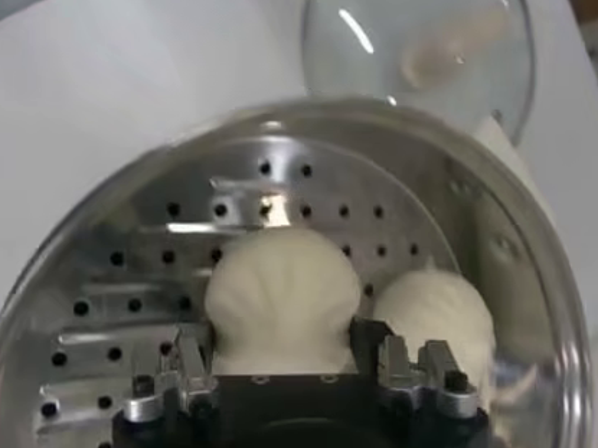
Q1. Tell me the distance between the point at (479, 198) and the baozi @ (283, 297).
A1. 11.9 centimetres.

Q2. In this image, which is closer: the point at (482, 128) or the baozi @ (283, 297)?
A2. The baozi @ (283, 297).

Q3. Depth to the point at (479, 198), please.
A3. 26.0 centimetres.

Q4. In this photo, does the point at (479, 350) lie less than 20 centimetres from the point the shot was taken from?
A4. No.

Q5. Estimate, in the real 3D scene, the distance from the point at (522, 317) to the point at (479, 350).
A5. 3.9 centimetres.

